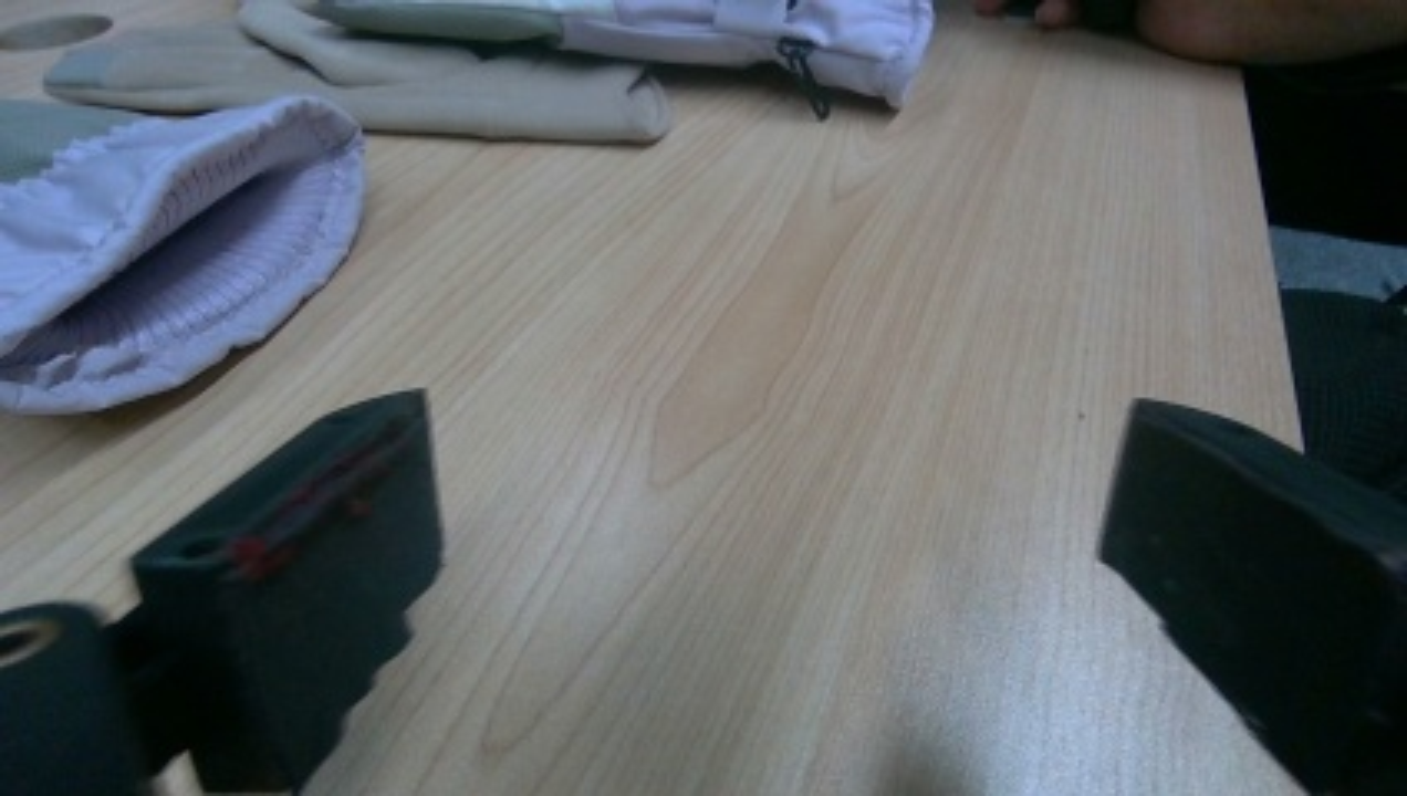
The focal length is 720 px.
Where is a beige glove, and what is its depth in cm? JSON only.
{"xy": [413, 87], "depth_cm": 27.2}
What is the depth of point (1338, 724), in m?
0.061
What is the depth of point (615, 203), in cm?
23.4
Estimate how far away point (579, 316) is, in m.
0.194
